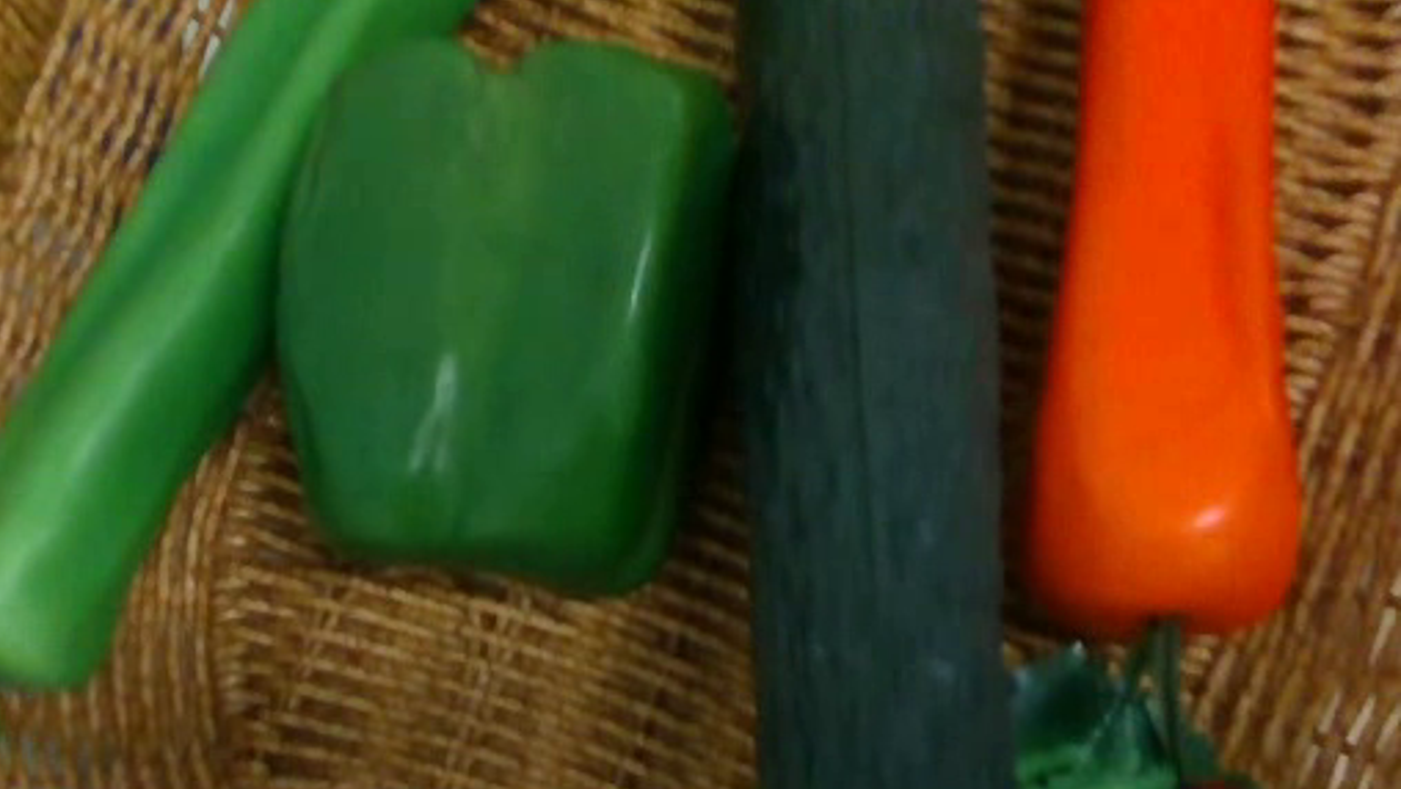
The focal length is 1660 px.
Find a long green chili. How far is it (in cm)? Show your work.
Position in the image: (106, 456)
Edge pixels: (7, 416), (166, 510)
Size in pixels = √((166 - 7)² + (510 - 416)²) = 185 px
True size ≈ 2.9 cm
Depth = focal length · true size / size in pixels = 1660 · 2.9 / 185 = 26.0 cm
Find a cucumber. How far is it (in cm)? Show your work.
Position in the image: (878, 542)
Edge pixels: (755, 541), (1000, 535)
Size in pixels = √((1000 - 755)² + (541 - 535)²) = 245 px
True size ≈ 3.3 cm
Depth = focal length · true size / size in pixels = 1660 · 3.3 / 245 = 22.4 cm
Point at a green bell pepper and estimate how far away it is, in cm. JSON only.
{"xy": [489, 315], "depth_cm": 24.0}
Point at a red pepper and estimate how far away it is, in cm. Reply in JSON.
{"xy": [1167, 343], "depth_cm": 24.0}
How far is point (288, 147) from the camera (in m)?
0.261
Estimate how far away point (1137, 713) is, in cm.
24.6
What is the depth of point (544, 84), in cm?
24.2
